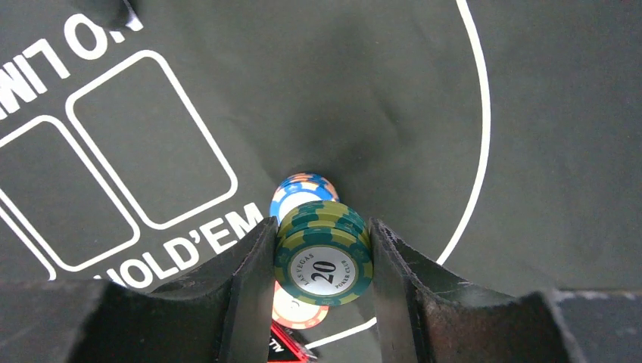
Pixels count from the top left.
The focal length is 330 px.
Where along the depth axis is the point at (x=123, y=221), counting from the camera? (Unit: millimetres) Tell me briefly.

Roughly 214 mm from the viewpoint.

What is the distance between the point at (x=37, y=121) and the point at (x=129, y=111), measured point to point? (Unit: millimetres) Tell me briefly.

~59 mm

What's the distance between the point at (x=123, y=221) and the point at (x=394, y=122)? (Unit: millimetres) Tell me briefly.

About 184 mm apart.

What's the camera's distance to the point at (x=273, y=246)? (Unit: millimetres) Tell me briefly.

Maybe 126 mm.

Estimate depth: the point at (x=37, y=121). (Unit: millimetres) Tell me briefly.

Roughly 195 mm from the viewpoint.

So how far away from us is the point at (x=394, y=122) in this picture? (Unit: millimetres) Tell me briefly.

The camera is 181 mm from the point at (x=394, y=122).

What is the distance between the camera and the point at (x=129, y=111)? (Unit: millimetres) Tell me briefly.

About 190 mm from the camera.

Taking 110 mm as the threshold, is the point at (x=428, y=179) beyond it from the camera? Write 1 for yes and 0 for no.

1

